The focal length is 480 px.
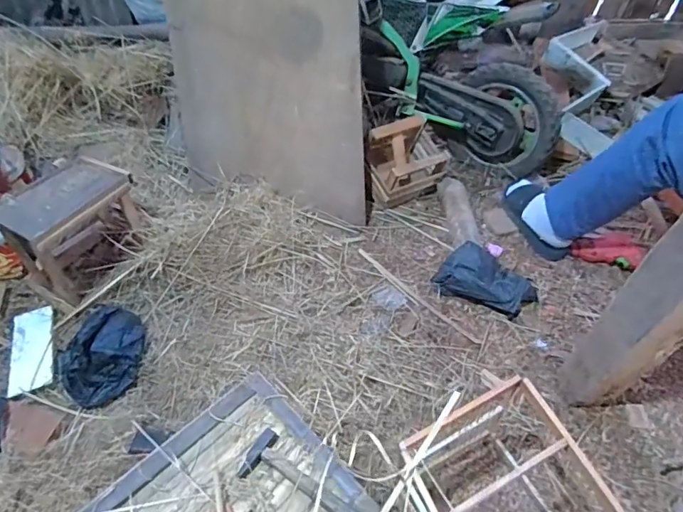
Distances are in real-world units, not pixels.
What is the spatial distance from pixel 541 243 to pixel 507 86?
0.497 m

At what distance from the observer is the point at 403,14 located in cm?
147.2

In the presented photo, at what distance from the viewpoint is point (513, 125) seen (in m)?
1.464

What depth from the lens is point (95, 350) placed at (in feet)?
3.569

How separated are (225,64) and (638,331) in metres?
1.126

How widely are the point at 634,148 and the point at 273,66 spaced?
886 millimetres

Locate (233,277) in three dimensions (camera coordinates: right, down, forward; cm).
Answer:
(-28.4, 5.7, 125.8)

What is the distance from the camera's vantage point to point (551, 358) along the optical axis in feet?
3.515

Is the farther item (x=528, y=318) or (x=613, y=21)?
(x=613, y=21)

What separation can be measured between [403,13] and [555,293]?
943mm

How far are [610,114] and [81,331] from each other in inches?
72.06

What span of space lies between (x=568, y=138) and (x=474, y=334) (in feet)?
2.754

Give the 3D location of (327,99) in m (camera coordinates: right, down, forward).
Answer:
(-0.038, -0.425, 1.301)

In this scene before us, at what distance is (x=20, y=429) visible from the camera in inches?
38.97

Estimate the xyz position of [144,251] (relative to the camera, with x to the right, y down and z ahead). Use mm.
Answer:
(-514, -12, 1250)

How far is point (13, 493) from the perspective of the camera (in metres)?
0.888

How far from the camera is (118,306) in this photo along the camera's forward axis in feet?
3.949

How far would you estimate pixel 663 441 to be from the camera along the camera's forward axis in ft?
3.127

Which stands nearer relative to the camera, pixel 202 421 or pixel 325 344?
pixel 202 421

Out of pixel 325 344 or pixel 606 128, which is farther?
pixel 606 128

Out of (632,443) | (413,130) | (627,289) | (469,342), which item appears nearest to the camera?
(627,289)

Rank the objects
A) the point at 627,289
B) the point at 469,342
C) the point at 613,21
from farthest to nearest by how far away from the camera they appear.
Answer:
the point at 613,21 → the point at 469,342 → the point at 627,289

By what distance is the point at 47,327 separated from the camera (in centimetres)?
115.7
